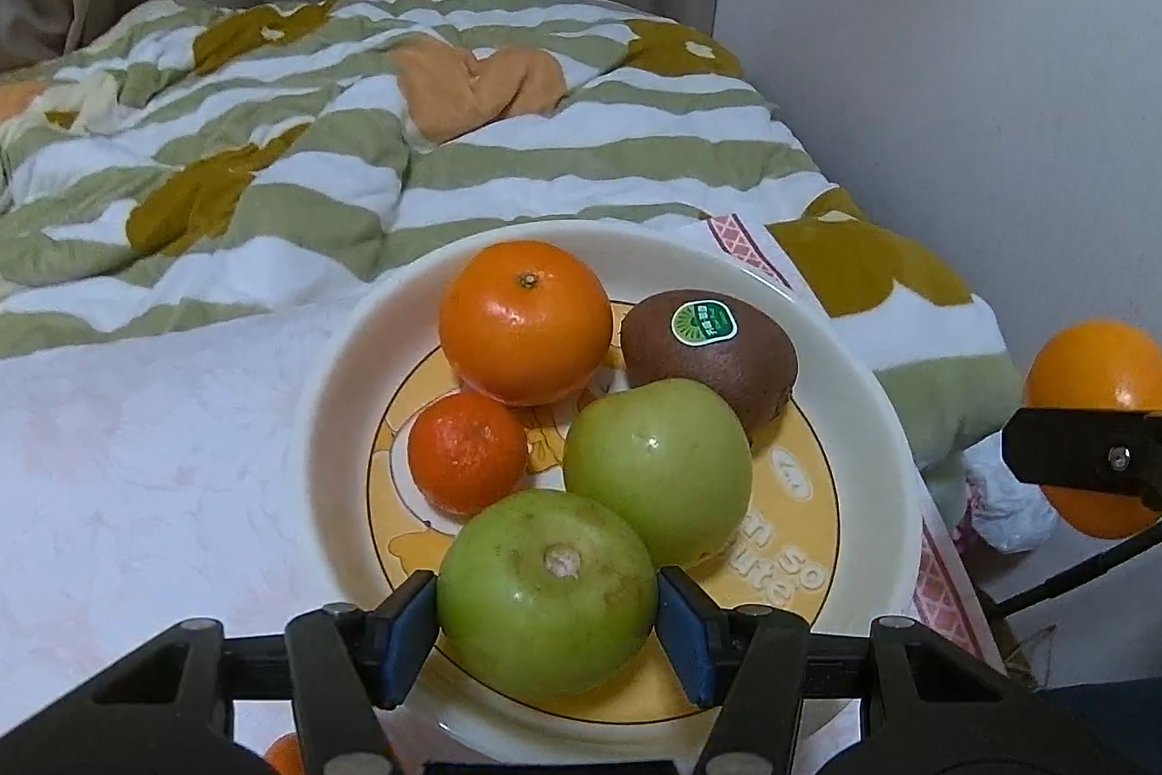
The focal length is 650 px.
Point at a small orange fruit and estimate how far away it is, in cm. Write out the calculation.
Location: (524, 315)
Edges: (459, 273), (591, 374)
Apparent span = √((591 − 459)² + (374 − 273)²) = 166 px
Physical span ≈ 5.4 cm
Depth = focal length × physical span ÷ apparent span = 650 × 5.4 ÷ 166 = 21.1 cm
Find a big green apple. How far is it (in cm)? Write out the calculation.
Location: (664, 452)
Edges: (595, 401), (738, 524)
Apparent span = √((738 − 595)² + (524 − 401)²) = 189 px
Physical span ≈ 5.3 cm
Depth = focal length × physical span ÷ apparent span = 650 × 5.3 ÷ 189 = 18.2 cm
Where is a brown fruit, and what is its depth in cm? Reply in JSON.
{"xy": [711, 339], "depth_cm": 20.1}
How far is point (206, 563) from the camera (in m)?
0.188
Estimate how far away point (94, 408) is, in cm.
21.6
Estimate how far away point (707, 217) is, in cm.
57.6
